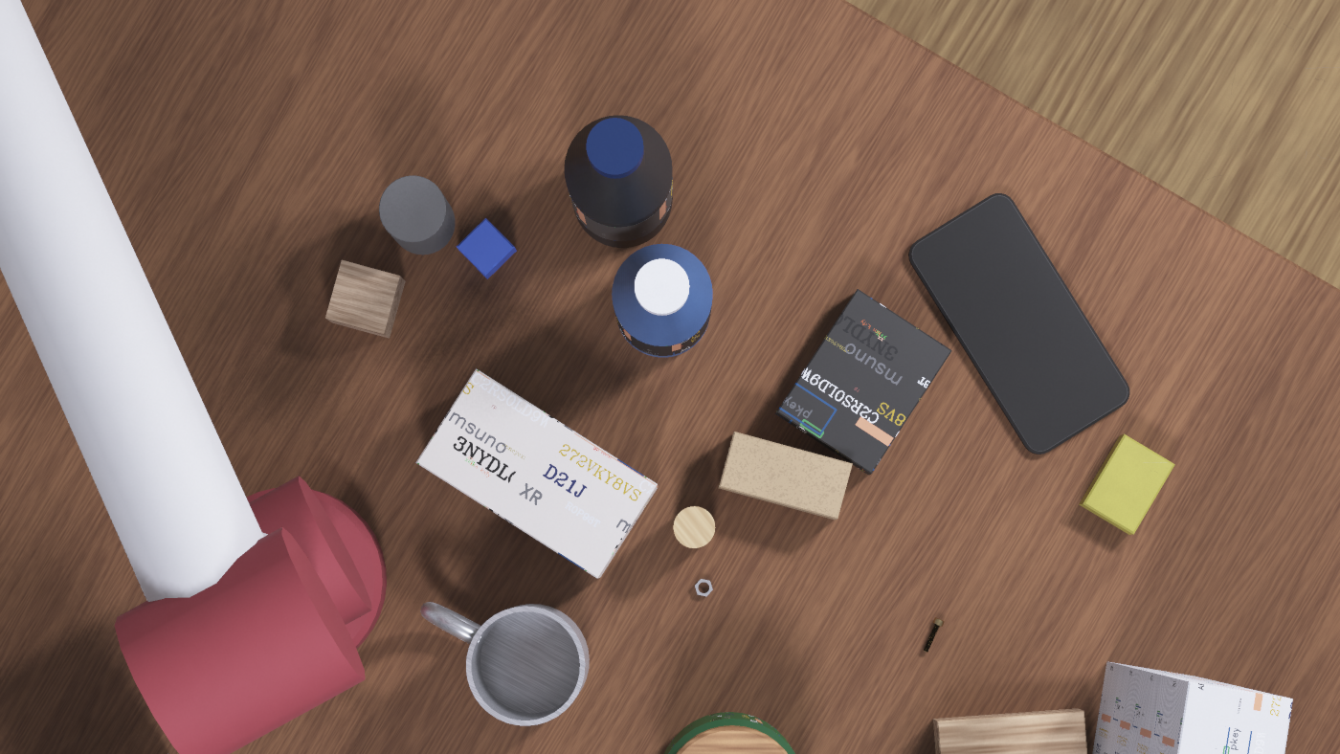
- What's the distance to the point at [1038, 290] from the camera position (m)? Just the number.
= 1.80
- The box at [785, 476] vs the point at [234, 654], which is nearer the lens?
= point at [234, 654]
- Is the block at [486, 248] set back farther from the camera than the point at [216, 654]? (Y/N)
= Y
